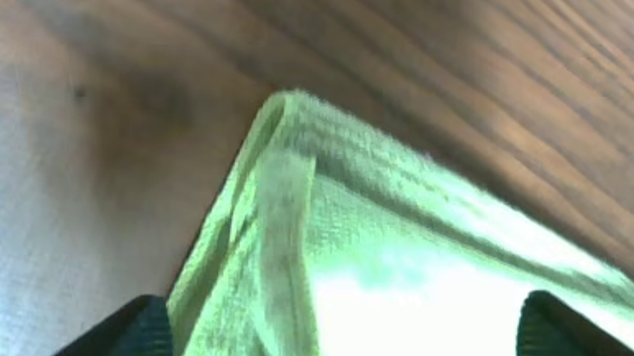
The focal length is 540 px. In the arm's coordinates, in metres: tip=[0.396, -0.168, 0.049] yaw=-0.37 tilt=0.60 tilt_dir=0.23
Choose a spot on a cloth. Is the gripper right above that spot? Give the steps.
Cloth: at (365, 269)
Where the gripper would land: (229, 231)
Error right in the image ≈ 0.038 m
Error up in the image ≈ -0.014 m
Image right, in the arm's axes = (cos(yaw), sin(yaw)) = (cos(-0.37), sin(-0.37)) = (0.932, -0.362)
Image up, in the arm's axes = (-sin(yaw), cos(yaw)) = (0.362, 0.932)
Move = error right × image right + error up × image up = 0.038 × (0.932, -0.362) + (-0.014) × (0.362, 0.932) = (0.030, -0.027) m
Target = tip + move = (0.396, -0.168) + (0.030, -0.027) = (0.426, -0.195) m
Distance to move = √(0.030² + (-0.027)²) = 0.040 m
Lined up (within 0.02 m)? 0.040 ≥ 0.02, so no
